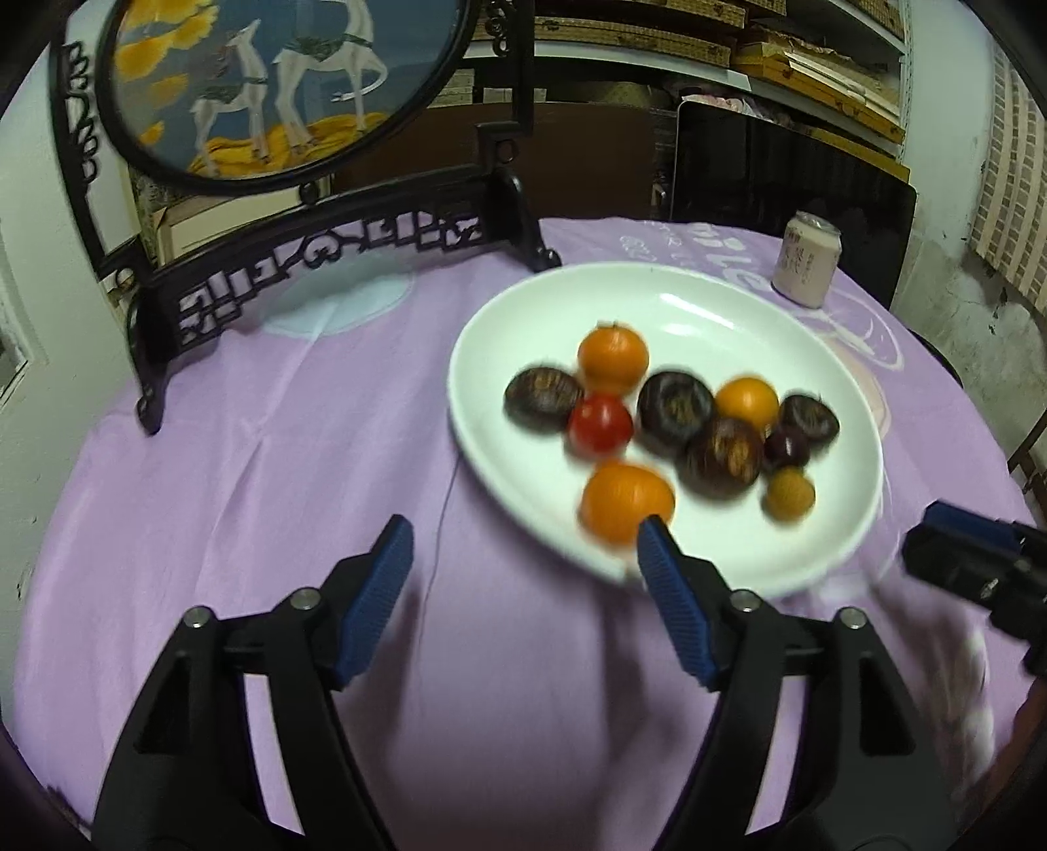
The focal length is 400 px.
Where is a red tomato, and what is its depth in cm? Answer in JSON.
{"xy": [601, 424], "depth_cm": 17.5}
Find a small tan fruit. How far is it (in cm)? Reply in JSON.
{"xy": [790, 493], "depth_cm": 15.4}
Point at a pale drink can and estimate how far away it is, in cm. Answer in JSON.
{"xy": [809, 262], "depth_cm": 30.3}
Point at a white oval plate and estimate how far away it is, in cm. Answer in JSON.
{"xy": [707, 295], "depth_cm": 28.0}
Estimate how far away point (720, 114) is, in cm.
67.4
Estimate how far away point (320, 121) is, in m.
0.21
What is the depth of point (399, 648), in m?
0.13
